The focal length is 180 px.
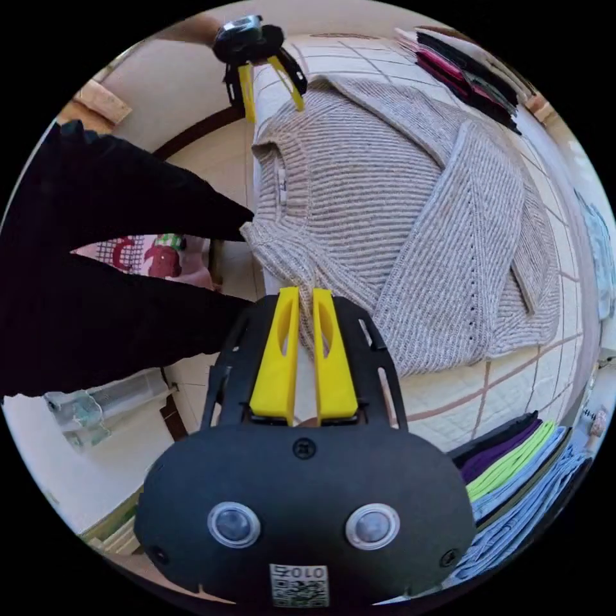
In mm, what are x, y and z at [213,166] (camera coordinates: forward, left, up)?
(787, 584, 915)

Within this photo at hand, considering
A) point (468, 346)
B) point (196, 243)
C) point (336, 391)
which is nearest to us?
point (336, 391)

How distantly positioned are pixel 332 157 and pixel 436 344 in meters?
0.261

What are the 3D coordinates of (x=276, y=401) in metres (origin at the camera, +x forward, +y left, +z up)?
(0.064, 0.013, -0.033)

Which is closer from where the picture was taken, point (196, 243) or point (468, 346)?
point (468, 346)

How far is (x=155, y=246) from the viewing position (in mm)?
449

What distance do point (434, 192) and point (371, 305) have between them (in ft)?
0.544

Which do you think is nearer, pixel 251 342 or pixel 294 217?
pixel 251 342

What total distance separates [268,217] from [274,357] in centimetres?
20.6

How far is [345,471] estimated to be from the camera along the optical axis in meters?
0.041

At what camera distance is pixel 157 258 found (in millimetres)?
448

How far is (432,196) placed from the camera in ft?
0.514

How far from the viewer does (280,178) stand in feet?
0.653

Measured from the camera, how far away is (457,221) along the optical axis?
0.157m

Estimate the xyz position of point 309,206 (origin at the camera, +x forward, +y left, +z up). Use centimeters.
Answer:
(19.3, -0.1, 13.1)

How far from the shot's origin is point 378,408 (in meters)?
0.062

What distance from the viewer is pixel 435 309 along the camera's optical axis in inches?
6.72

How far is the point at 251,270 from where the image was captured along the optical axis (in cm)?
77.9

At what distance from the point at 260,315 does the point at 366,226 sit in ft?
0.533

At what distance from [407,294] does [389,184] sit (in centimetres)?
13.9

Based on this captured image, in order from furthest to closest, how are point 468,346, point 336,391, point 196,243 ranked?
point 196,243
point 468,346
point 336,391

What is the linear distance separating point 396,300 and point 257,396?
0.164m

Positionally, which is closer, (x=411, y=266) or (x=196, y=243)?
(x=411, y=266)
